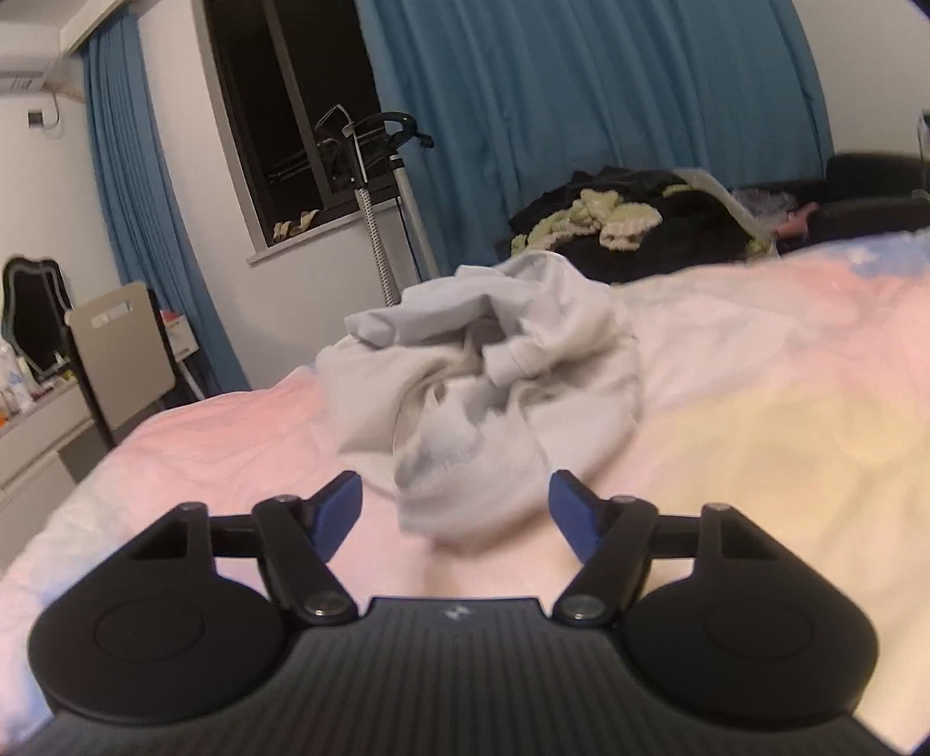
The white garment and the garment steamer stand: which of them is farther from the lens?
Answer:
The garment steamer stand.
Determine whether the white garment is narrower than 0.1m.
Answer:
No.
